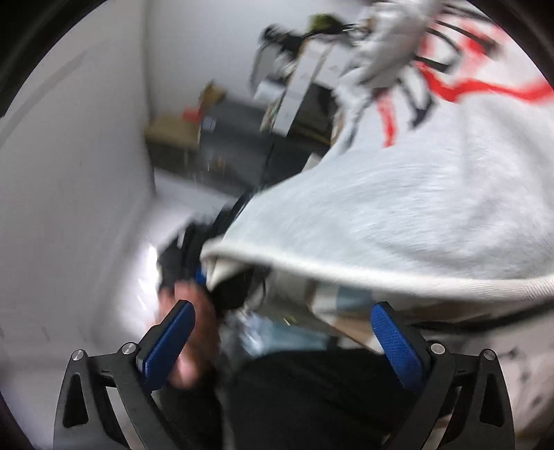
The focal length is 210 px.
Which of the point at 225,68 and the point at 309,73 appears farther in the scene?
the point at 225,68

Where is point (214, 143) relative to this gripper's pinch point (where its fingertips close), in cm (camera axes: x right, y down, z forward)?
(-70.7, -101.3, 179.4)

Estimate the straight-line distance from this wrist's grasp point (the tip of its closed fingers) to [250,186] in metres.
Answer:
2.551

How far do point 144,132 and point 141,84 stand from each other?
0.654 m

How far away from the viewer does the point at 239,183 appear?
2.539 metres

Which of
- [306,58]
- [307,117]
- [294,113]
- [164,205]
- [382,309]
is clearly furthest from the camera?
[164,205]

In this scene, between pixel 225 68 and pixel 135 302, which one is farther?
pixel 135 302

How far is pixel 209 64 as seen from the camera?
152.5 centimetres

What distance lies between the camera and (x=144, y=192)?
273.8cm

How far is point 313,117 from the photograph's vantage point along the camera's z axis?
1860mm

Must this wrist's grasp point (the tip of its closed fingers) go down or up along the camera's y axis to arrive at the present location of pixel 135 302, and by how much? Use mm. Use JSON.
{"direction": "down", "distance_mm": 863}

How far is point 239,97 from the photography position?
6.093 feet

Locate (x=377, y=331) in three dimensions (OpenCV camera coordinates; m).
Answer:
(0.051, 0.050, 0.102)

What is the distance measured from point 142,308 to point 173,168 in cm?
203.2

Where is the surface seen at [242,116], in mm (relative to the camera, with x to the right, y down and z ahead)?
(-396, -1189, 1770)

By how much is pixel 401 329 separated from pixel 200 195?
3.183 m

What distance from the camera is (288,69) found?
121.6cm

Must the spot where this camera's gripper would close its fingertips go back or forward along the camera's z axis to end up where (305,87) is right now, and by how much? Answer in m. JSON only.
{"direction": "forward", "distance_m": 1.139}

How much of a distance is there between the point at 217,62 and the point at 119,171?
1722mm

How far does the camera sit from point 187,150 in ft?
7.261

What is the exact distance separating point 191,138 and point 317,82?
1566mm

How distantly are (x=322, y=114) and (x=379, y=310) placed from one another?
2.135 metres

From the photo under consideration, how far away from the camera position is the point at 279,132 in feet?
5.584

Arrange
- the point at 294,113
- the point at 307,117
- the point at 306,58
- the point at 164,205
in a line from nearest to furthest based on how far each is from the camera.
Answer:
1. the point at 306,58
2. the point at 294,113
3. the point at 307,117
4. the point at 164,205

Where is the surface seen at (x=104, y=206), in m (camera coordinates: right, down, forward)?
(-2.178, -0.406, 1.881)

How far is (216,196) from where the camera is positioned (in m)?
2.852

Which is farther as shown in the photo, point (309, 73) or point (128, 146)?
point (128, 146)
